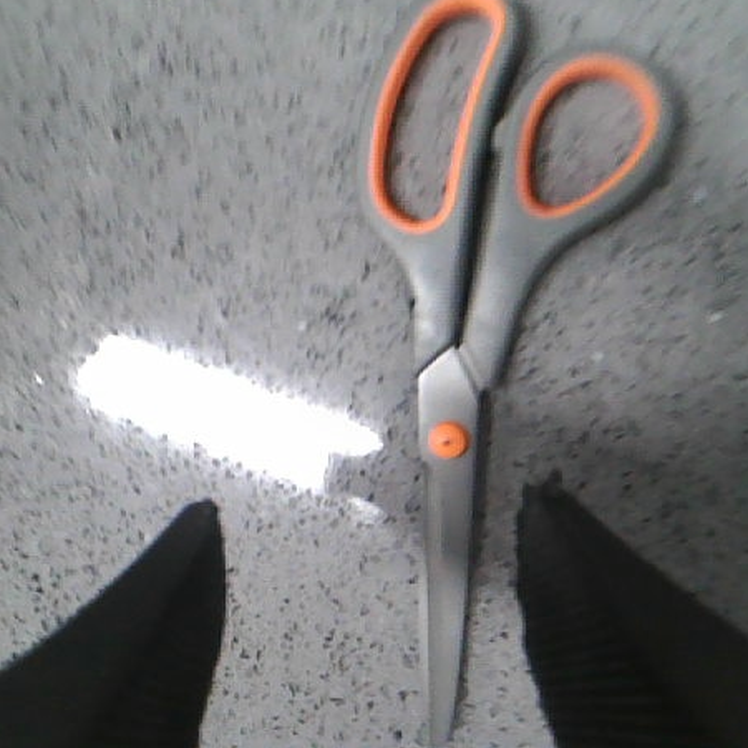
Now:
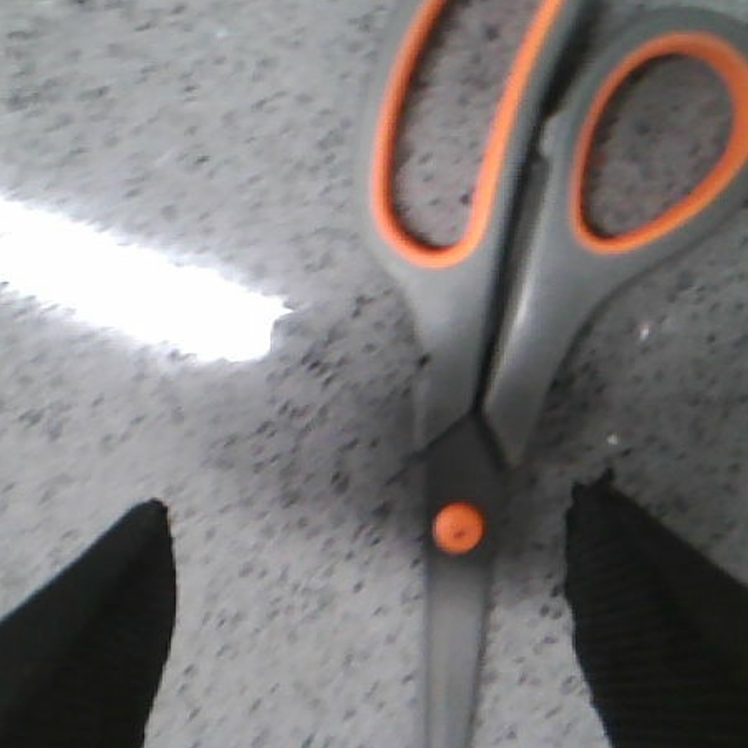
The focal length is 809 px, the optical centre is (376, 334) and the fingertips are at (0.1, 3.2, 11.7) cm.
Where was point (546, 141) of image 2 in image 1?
[498, 138]
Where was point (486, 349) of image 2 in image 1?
[462, 296]
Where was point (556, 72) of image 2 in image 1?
[503, 88]
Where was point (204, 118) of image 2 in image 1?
[250, 139]
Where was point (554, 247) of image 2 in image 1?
[510, 214]
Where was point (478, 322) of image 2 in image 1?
[454, 273]
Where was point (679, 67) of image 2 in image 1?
[601, 87]
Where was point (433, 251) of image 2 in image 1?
[418, 222]
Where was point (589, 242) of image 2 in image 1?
[537, 210]
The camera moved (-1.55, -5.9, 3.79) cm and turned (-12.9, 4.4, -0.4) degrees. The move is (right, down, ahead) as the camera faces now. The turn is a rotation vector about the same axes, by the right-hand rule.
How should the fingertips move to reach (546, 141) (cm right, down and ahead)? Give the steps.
Same point in image 1: (498, 138)
Lens distortion: small
Corrected for the turn = (498, 138) rotated by (12.9, -4.4, 0.4) degrees = (445, -66)
Shift in y = -66 − 141 = -207 px
Pixels from centre = -66 − 334 = -400 px
Depth = (focal length × move down − pixels from centre × move ahead) / shift = (809 × (-5.9) − (-400) × 3.79) / (-207) = (-4773.1 − (-1516)) / (-207) = -3257.1 / (-207) = 15.7 cm
Right of the camera = (x − centre x) × depth / focal length = (546 − 376) × 15.7 / 809 = 3.3 cm
Down from the camera = (y − centre y) × depth / focal length = (141 − 334) × 15.7 / 809 = -3.7 cm
From the fingertips = (right, down, depth) − fingertips = (3.3, -3.7, 15.7) − (0.1, 3.2, 11.7) = (3.2, -6.9, 4.0) cm
Between the fingers? no
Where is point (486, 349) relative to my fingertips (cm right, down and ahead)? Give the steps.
Same point in image 1: (462, 296)
Lens distortion: small
Corrected for the turn = (462, 296) rotated by (12.9, -4.4, 0.4) degrees = (402, 109)
Shift in y = 109 − 349 = -240 px
Pixels from centre = 109 − 334 = -225 px
Depth = (focal length × move down − pixels from centre × move ahead) / shift = (809 × (-5.9) − (-225) × 3.79) / (-240) = (-4773.1 − (-852.75)) / (-240) = -3920.35 / (-240) = 16.3 cm
Right of the camera = (x − centre x) × depth / focal length = (486 − 376) × 16.3 / 809 = 2.2 cm
Down from the camera = (y − centre y) × depth / focal length = (349 − 334) × 16.3 / 809 = 0.3 cm
From the fingertips = (right, down, depth) − fingertips = (2.2, 0.3, 16.3) − (0.1, 3.2, 11.7) = (2.1, -2.9, 4.6) cm
Between the fingers? no
